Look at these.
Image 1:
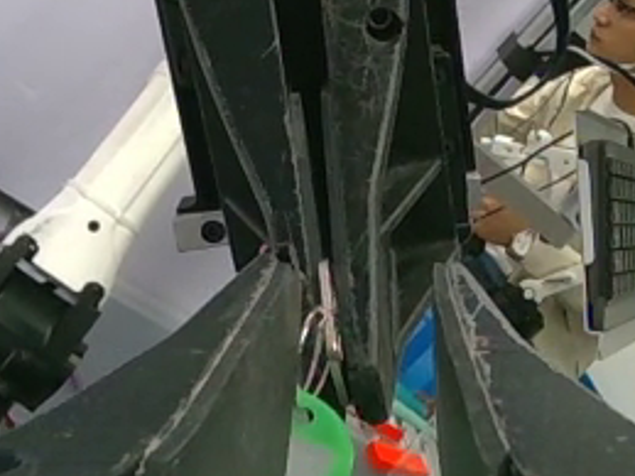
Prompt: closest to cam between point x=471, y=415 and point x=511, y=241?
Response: point x=471, y=415

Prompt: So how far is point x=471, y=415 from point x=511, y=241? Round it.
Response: around 146 cm

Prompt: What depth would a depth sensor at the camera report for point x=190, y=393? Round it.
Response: around 9 cm

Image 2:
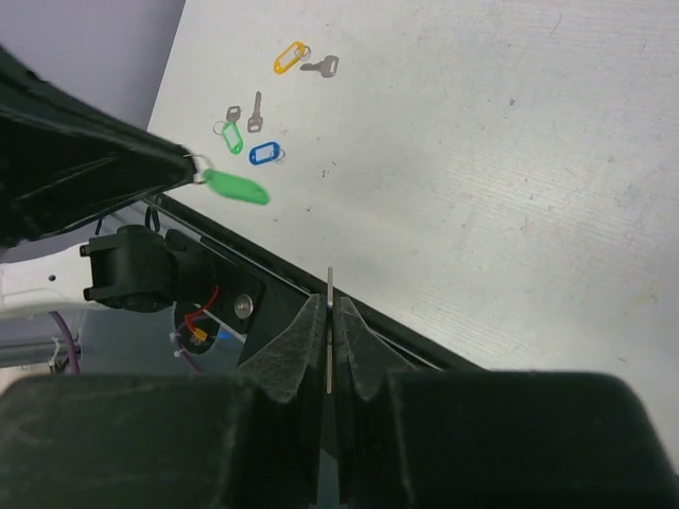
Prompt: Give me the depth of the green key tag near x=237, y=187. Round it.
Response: around 24 cm

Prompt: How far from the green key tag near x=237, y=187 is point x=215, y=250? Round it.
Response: around 32 cm

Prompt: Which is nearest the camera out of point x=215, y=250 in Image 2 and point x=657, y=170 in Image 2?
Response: point x=657, y=170 in Image 2

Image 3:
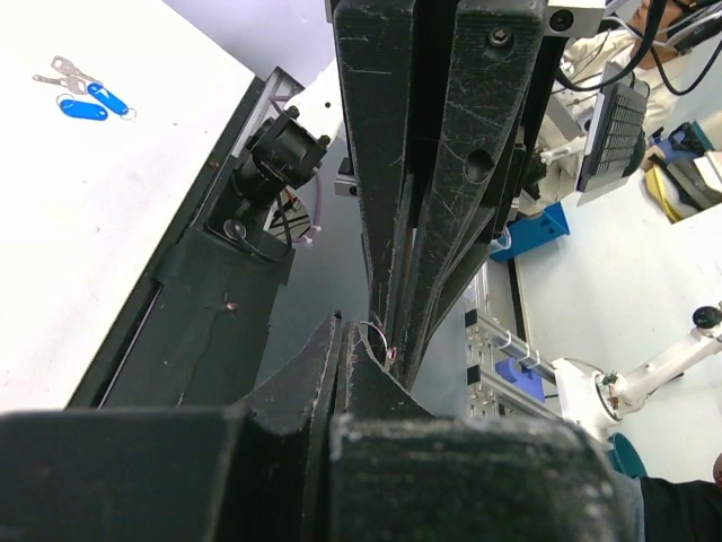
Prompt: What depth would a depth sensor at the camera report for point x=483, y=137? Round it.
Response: around 13 cm

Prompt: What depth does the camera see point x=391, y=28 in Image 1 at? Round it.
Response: around 20 cm

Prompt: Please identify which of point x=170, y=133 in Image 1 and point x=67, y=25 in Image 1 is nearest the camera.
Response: point x=170, y=133 in Image 1

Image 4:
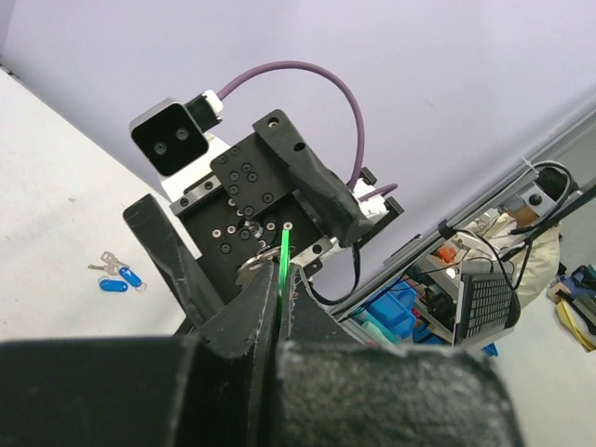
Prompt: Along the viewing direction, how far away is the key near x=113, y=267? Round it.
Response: around 67 cm

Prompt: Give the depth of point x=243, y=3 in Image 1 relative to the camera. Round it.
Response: around 20 cm

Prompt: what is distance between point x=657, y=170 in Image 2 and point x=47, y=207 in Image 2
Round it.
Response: around 39 cm

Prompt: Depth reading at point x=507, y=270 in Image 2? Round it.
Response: around 35 cm

